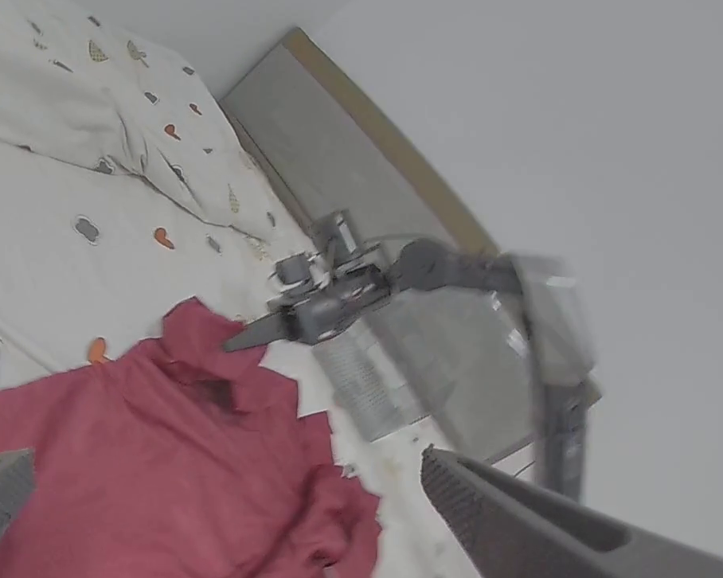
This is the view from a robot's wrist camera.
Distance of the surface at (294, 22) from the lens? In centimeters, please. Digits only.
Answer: 129.7
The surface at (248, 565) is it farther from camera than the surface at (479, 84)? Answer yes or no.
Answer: no
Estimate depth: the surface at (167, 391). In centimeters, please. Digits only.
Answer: 38.2
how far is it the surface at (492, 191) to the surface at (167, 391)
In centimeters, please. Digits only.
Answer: 118.3
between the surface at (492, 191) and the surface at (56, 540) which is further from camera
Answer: surface at (492, 191)
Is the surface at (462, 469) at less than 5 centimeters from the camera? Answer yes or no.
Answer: no
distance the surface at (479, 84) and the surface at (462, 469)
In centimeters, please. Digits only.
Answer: 146.0
